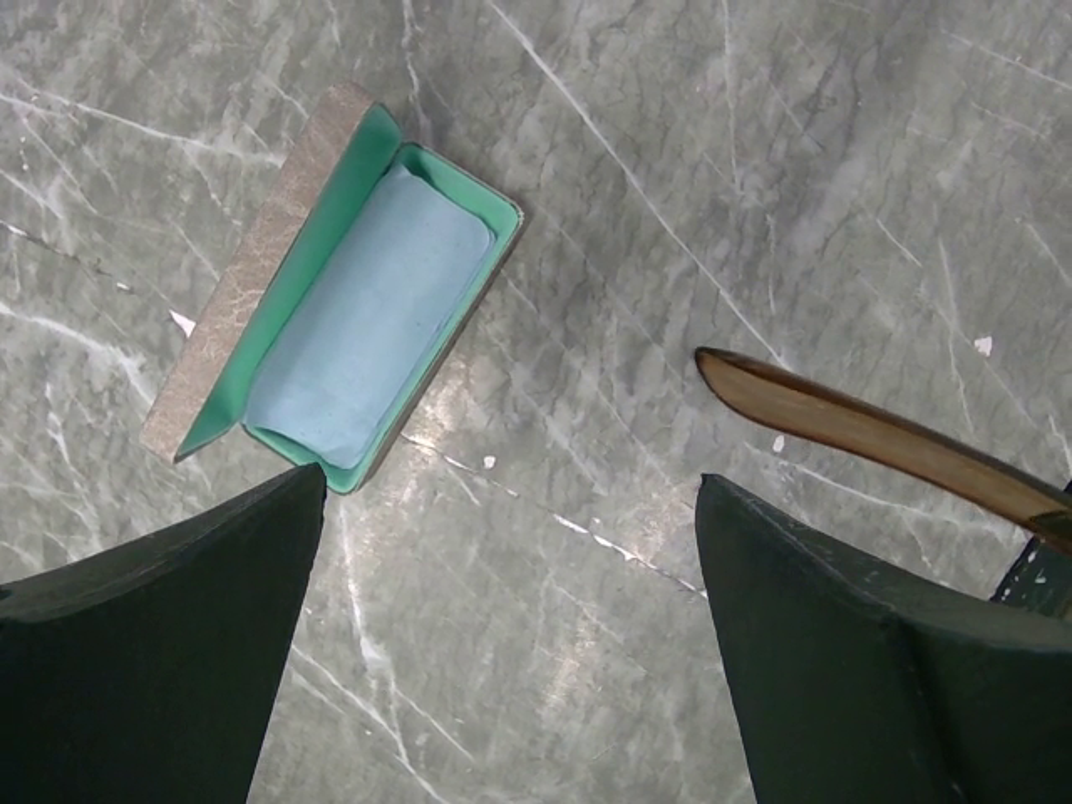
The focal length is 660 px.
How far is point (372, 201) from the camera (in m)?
0.29
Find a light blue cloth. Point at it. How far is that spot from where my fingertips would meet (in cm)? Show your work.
Where the fingertips would meet: at (507, 484), depth ~ 14.9 cm
Light blue cloth: at (371, 319), depth ~ 31.2 cm
Ahead = object depth - fingertip depth = 31.2 - 14.9 = 16.3 cm
Right of the fingertips ~ -7.1 cm
Down from the fingertips ~ -5.9 cm
Total distance = sqrt(ahead**2 + right**2 + down**2) = sqrt(16.3**2 + (-7.1)**2 + (-5.9)**2) = 18.7 cm
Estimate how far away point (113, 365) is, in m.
0.33
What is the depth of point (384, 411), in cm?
32.2
